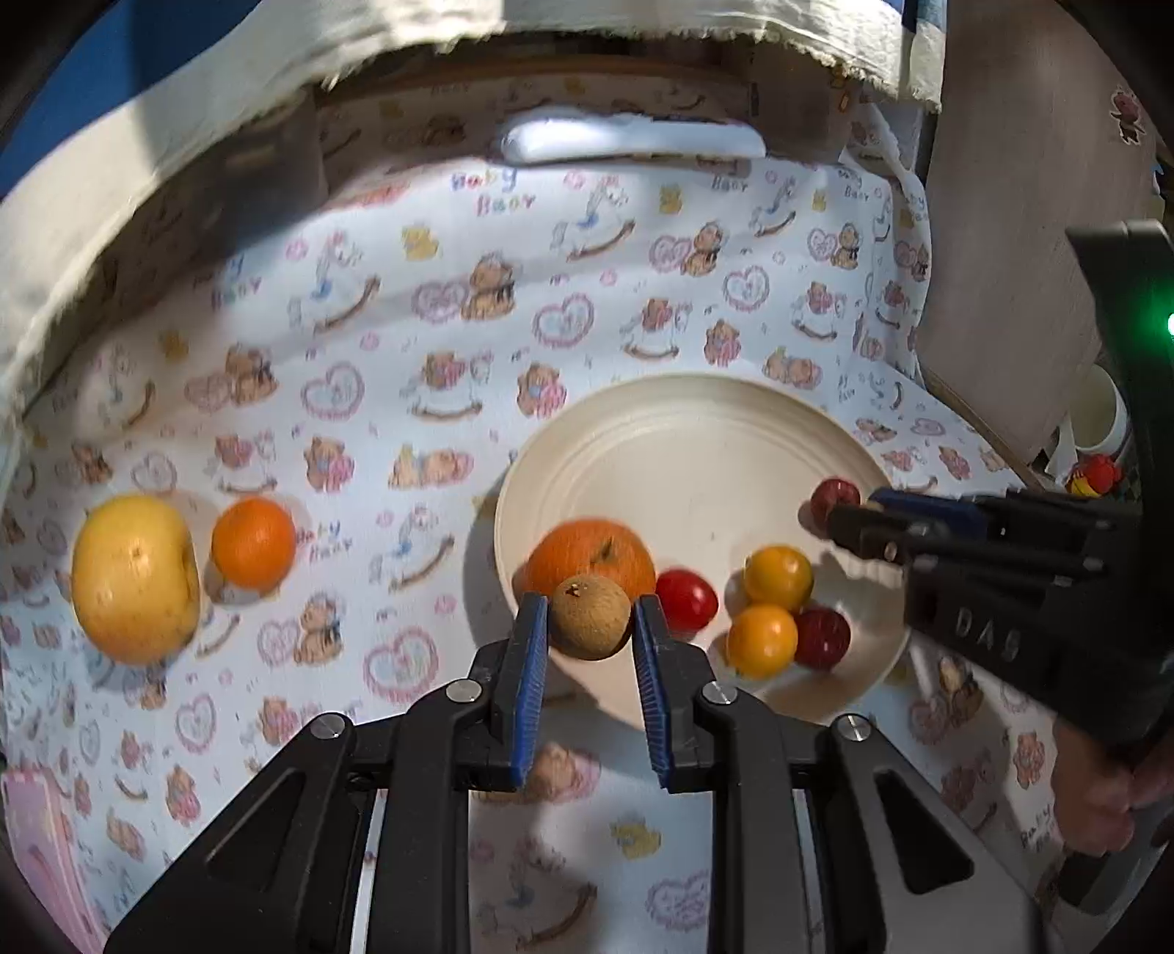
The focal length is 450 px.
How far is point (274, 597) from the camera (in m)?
0.19
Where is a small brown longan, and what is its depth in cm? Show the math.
Location: (591, 616)
Edge pixels: (590, 573), (590, 660)
Apparent span = 660 - 573 = 87 px
True span ≈ 2.3 cm
Distance from the camera = focal length · true span / apparent span = 450 · 2.3 / 87 = 11.9 cm
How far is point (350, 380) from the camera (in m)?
0.21
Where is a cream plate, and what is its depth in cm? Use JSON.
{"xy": [690, 439], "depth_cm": 24.0}
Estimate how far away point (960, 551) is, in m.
0.09
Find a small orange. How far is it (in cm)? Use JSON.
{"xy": [253, 543], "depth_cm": 17.3}
